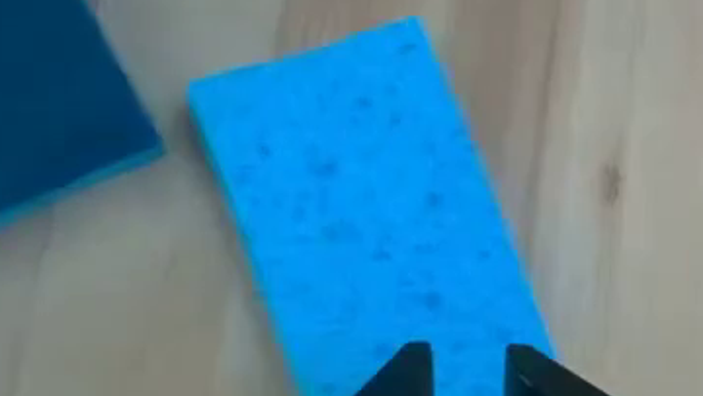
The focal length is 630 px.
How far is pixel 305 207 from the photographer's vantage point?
0.167 meters

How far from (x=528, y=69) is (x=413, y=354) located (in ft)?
0.402

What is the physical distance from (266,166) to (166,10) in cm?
6.3

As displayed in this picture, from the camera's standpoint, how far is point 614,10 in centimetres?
20.0

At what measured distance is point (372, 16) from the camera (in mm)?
199

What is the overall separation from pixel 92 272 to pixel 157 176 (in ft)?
0.103

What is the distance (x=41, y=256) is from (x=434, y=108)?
0.371 feet

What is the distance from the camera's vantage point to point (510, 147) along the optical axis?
0.189 metres

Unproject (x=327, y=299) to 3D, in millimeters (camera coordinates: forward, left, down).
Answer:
(163, 6, 26)

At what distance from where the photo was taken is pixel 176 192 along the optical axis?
0.612 ft

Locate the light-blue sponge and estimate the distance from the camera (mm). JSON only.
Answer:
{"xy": [368, 217], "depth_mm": 168}

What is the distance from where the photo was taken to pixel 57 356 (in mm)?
173

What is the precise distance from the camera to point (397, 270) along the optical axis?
0.166 metres

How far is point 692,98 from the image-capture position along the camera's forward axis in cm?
19.8

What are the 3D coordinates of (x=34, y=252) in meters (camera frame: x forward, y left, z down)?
(0.178, 0.085, 0.015)
